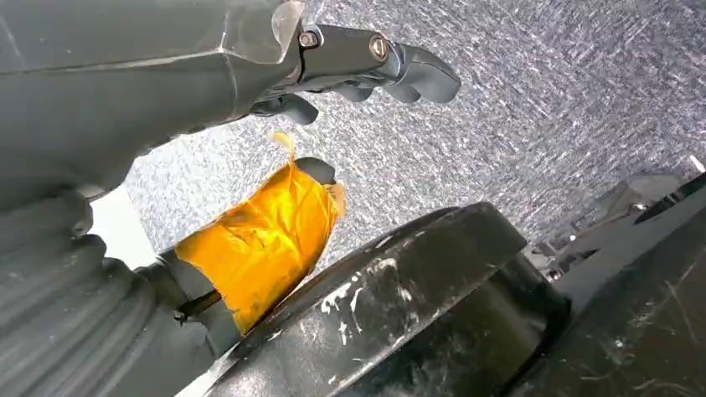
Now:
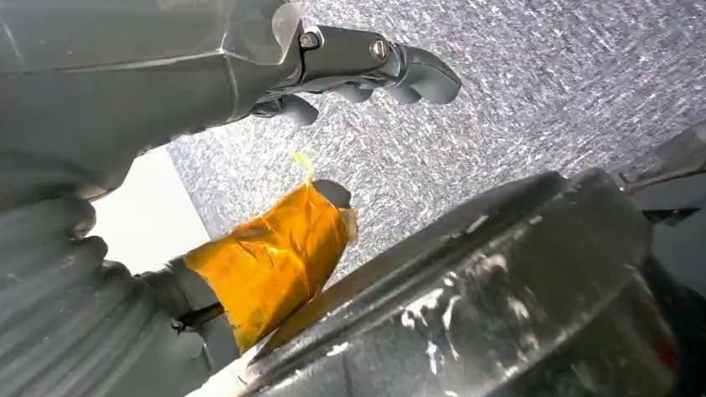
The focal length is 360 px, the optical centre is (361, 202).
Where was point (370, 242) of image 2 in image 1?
hidden
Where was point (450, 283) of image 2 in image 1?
[356, 279]
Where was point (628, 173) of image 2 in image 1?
[579, 223]
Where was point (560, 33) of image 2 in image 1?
[504, 104]
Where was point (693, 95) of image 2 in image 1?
[620, 153]
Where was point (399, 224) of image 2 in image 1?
hidden
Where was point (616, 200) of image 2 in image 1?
[491, 221]
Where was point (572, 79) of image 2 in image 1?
[519, 142]
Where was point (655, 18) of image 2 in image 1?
[578, 91]
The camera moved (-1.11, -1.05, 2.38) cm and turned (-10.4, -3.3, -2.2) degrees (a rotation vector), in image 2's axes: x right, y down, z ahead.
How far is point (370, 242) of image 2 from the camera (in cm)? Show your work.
In image 1: hidden, so can't triangulate
Estimated depth ~ 84.0 cm
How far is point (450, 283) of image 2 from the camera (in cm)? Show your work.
In image 1: (356, 279)
Lens distortion: small
Corrected for the turn = (356, 279) rotated by (10.4, 3.3, 2.2) degrees = (375, 213)
Shift in x = 375 - 450 = -75 px
Pixels from centre = 375 - 361 = 14 px
Depth = (focal length * move right - pixels from centre * move ahead) / shift = (360 * (-1.11) - 14 * 2.38) / (-75) = (-399.6 - 33.32) / (-75) = -432.92 / (-75) = 5.8 cm
